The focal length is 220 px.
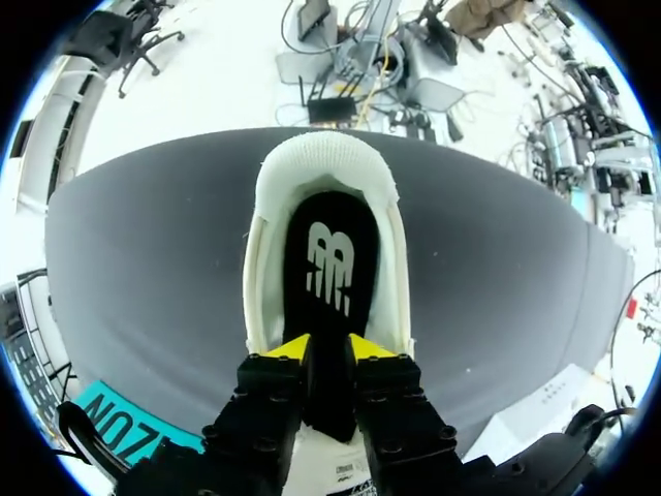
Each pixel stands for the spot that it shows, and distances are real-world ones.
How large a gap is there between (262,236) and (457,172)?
187mm

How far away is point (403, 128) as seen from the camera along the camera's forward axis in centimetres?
76.2

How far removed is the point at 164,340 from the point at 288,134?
0.248 meters

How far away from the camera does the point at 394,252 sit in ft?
0.322

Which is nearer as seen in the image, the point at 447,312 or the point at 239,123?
the point at 447,312

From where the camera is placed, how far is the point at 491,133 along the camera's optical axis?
0.914 metres

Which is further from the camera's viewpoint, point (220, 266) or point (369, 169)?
point (220, 266)

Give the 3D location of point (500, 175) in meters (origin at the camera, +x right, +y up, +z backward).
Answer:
(0.191, 0.089, -0.180)

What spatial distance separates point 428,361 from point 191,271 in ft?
0.823

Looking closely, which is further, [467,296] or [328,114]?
[328,114]

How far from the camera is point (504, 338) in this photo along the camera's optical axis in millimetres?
201

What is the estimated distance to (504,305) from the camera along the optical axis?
195 mm

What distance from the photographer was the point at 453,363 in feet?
0.648

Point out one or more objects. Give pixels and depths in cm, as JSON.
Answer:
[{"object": "insole", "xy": [334, 301], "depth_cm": 13.2}]

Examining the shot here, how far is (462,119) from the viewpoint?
2.938 feet

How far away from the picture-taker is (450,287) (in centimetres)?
18.7

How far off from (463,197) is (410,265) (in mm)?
87

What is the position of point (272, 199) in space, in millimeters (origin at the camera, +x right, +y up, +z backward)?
(-26, 23, -91)
